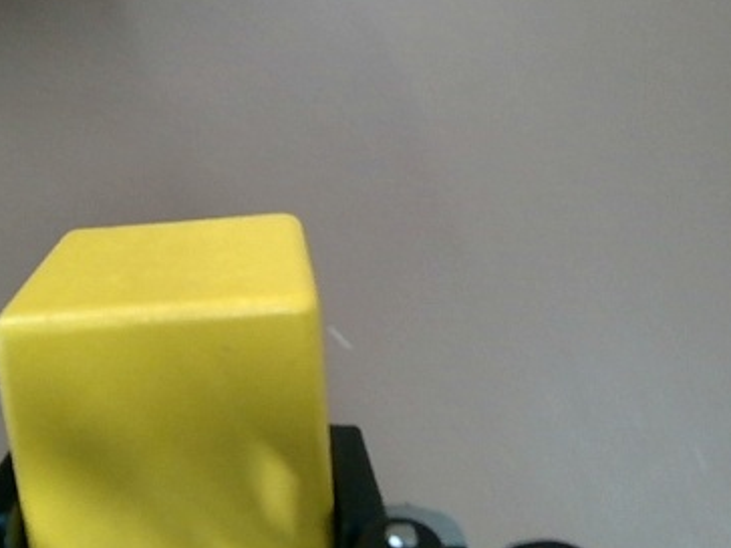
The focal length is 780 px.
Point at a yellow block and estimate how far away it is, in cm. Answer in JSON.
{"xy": [162, 389], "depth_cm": 11.9}
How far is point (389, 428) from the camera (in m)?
0.380
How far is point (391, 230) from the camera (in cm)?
36.3
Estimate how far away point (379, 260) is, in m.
0.365
